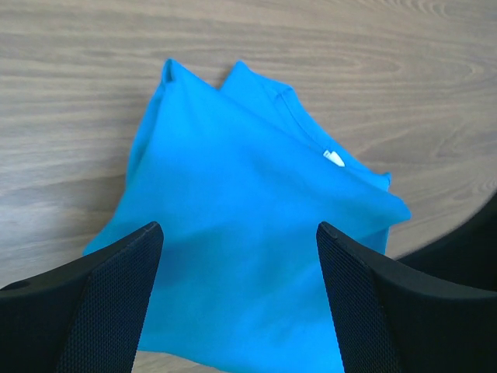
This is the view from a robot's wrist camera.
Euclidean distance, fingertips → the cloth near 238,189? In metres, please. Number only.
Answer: 0.062
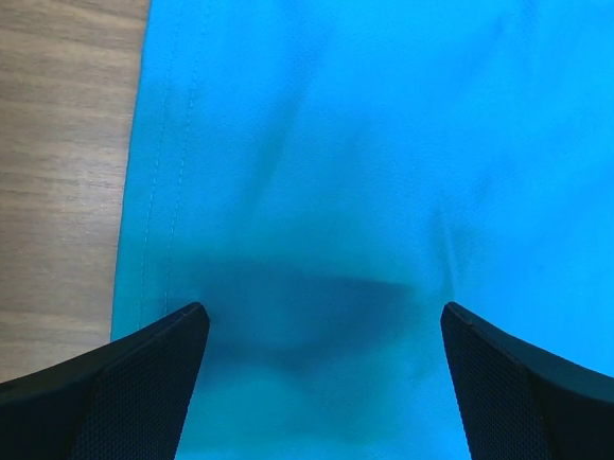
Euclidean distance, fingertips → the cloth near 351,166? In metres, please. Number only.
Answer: 0.054
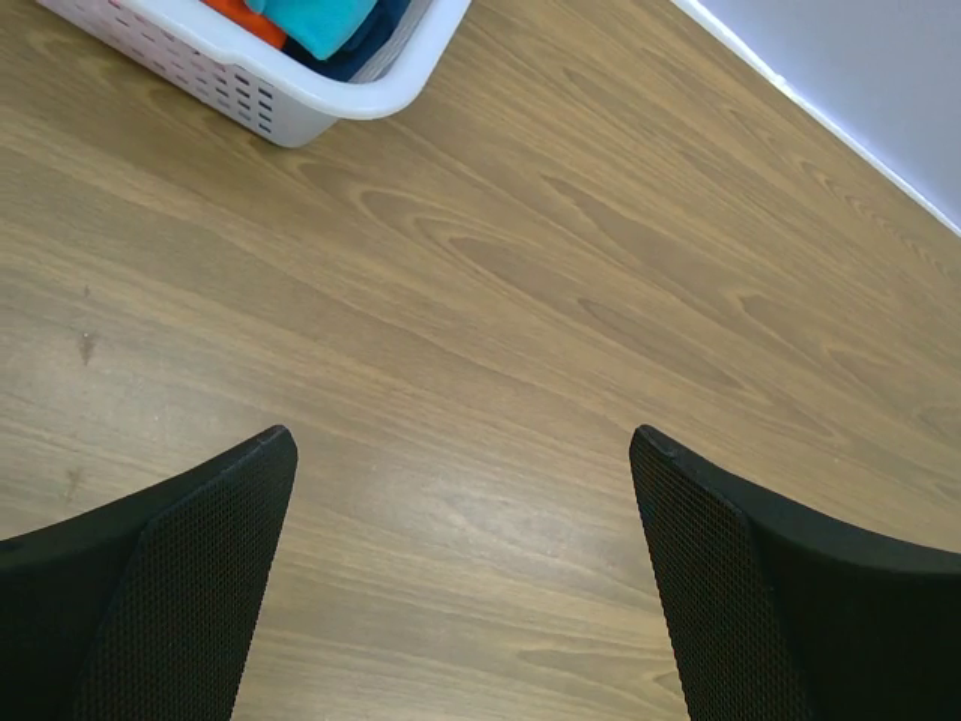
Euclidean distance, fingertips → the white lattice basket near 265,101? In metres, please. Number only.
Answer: 0.189
